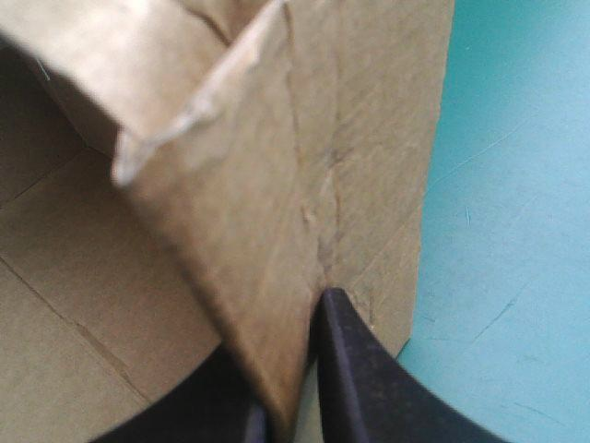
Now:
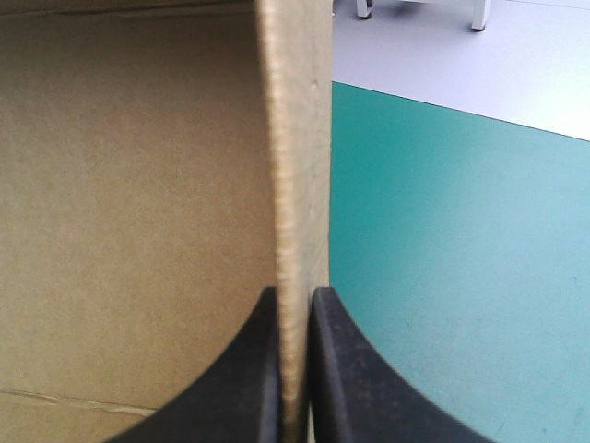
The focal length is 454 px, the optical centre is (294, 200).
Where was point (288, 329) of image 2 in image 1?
moved
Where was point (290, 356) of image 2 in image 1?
moved
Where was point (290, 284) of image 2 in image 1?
moved
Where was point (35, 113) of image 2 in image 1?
out of view
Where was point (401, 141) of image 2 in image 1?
out of view
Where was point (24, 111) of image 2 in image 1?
out of view
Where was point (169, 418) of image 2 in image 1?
on the gripper
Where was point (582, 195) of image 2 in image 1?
out of view
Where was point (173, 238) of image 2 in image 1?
out of view
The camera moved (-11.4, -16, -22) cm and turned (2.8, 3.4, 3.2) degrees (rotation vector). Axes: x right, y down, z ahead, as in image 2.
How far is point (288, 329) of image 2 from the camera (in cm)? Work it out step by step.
In image 1: it moved, so can't triangulate
Depth by eye: about 9.3 cm
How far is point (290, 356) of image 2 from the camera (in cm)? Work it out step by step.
In image 1: it moved, so can't triangulate
Depth by eye: about 9.4 cm
